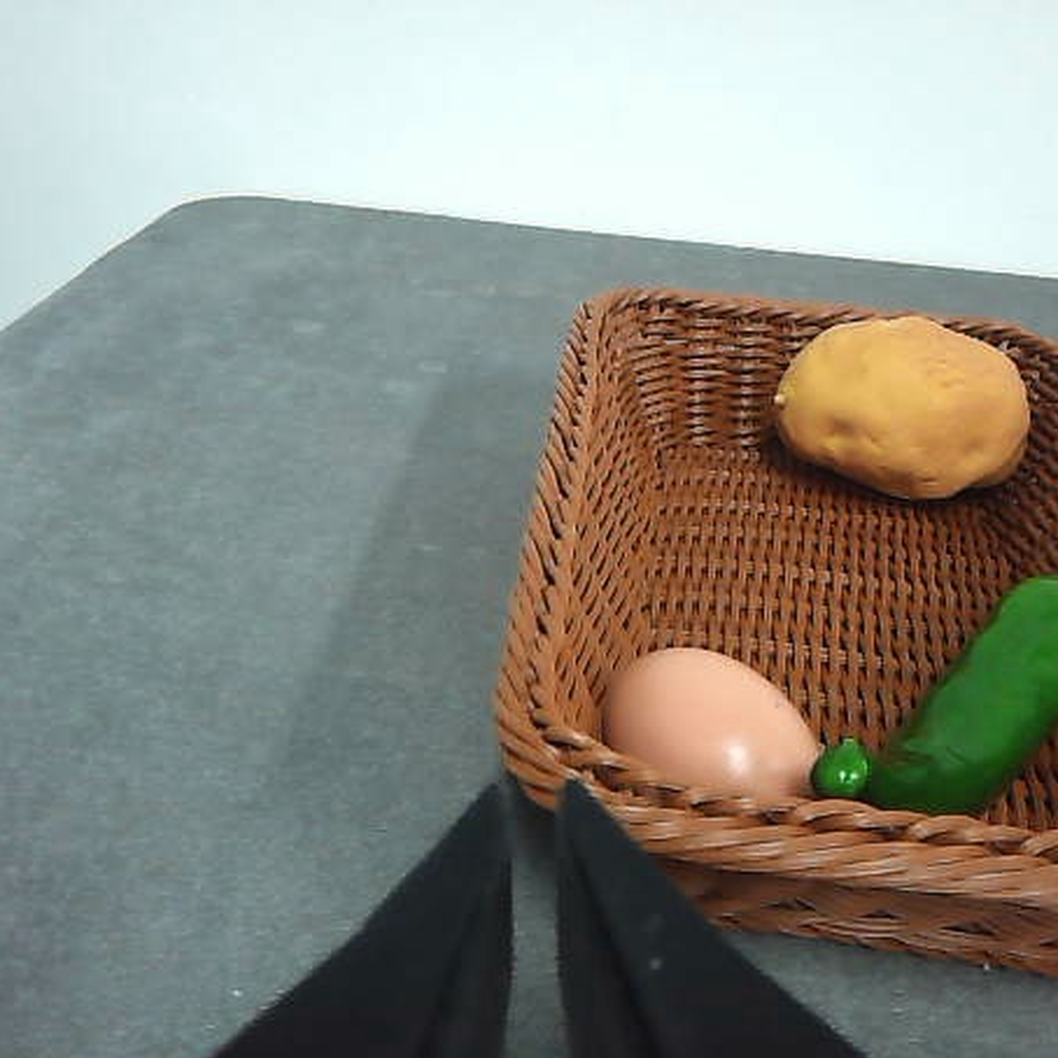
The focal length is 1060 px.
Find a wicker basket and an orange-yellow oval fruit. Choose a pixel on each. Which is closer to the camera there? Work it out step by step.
Wicker basket: pixel (576, 467), depth ≈ 30.4 cm
Orange-yellow oval fruit: pixel (903, 408), depth ≈ 36.6 cm
Depths: 30.4 < 36.6
Closer to the camera: wicker basket
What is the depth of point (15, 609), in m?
0.33
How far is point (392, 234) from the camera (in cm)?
67.7
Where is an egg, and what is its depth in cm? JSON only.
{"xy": [704, 725], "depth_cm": 23.9}
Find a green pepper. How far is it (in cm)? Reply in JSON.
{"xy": [996, 695], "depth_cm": 26.9}
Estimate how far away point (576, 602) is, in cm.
27.1
